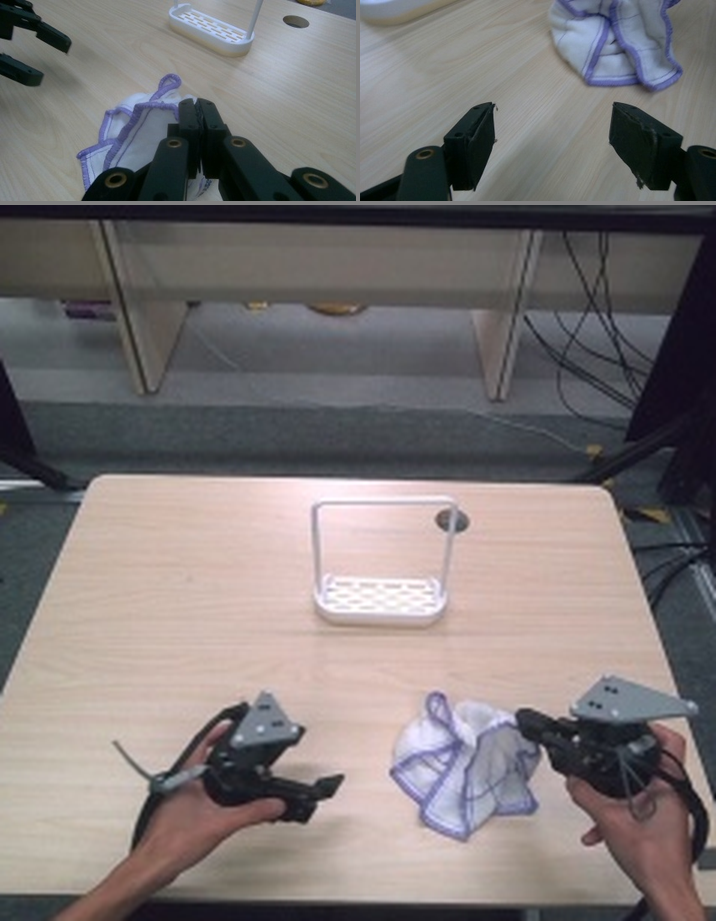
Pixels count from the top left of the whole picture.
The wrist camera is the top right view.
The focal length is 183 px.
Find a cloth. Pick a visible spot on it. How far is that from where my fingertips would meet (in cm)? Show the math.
Where the fingertips would meet: at (553, 112), depth ≈ 11.4 cm
Cloth: at (619, 41), depth ≈ 18.0 cm
Forward = object depth − fingertip depth = 18.0 − 11.4 = 6.6 cm
Right of the fingertips ≈ 7.2 cm
Down from the fingertips ≈ -6.6 cm
Total distance = √(forward² + right² + down²) = √(6.6² + 7.2² + (-6.6)²) = 11.8 cm
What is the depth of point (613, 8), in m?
0.176
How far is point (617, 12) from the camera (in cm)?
17.5
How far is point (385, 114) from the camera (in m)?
0.140
